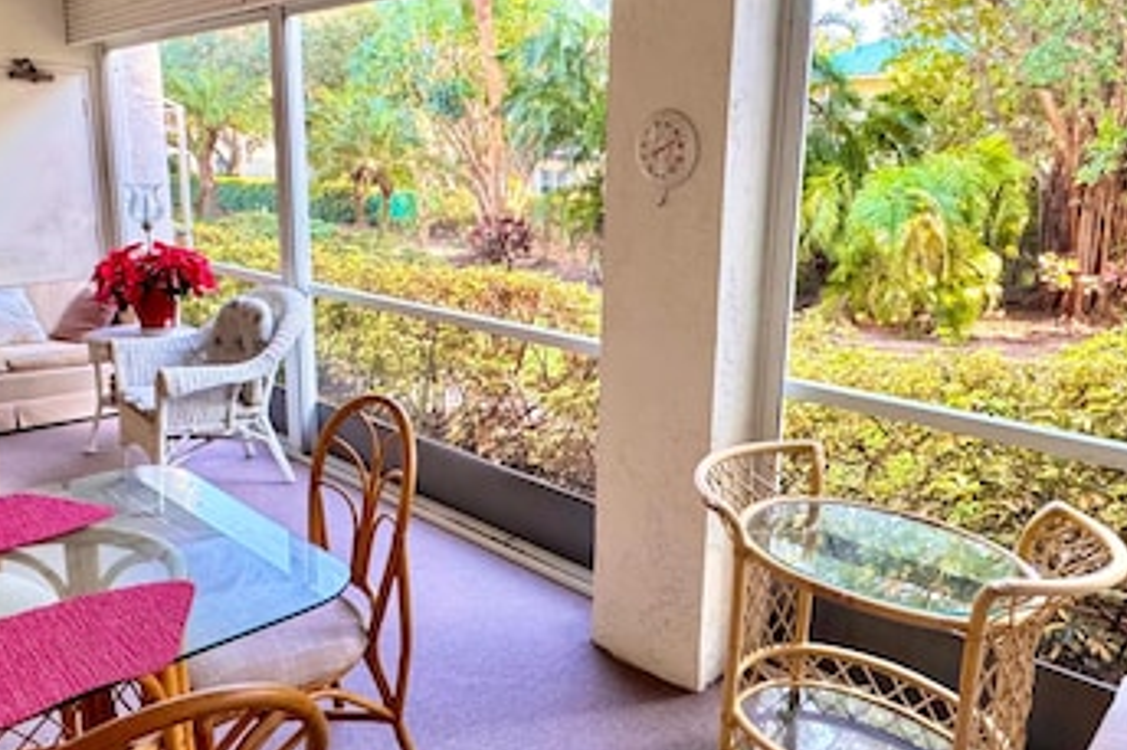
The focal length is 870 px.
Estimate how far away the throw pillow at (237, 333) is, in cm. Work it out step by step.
Edge pixels: (206, 333), (273, 333)
Physical size ≈ 30.1 cm
Size in pixels = 273 − 206 = 67 px
Depth = focal length × physical size / size in pixels = 870 × 30.1 / 67 = 390.9 cm
